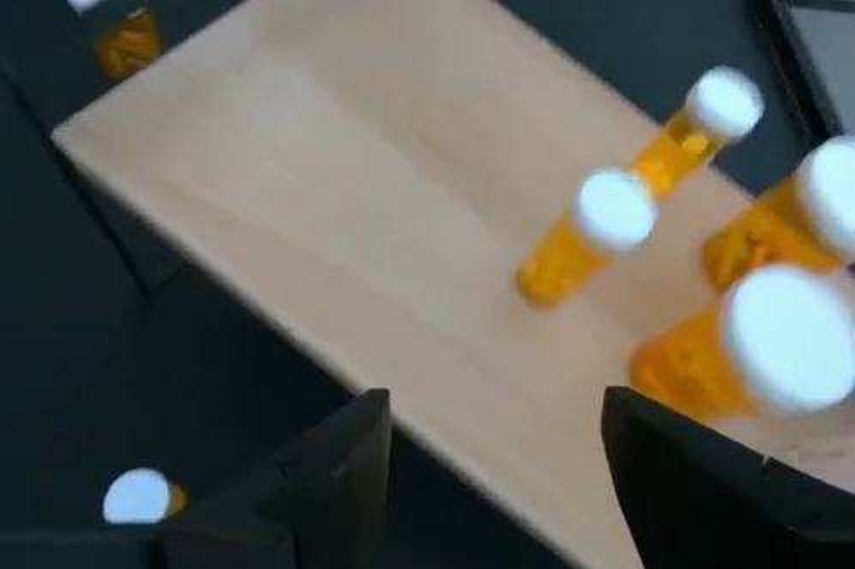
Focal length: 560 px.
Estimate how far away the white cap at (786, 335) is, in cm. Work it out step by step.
Real size ~ 4.5 cm
Endpoints: (736, 285), (845, 393)
Size in pixels = sqrt((845 - 736)**2 + (393 - 285)**2) = 153 px
Distance = focal length * real size / size in pixels = 560 * 4.5 / 153 = 16.5 cm
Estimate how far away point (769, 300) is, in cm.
17.0
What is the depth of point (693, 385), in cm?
19.4
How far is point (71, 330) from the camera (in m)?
0.318
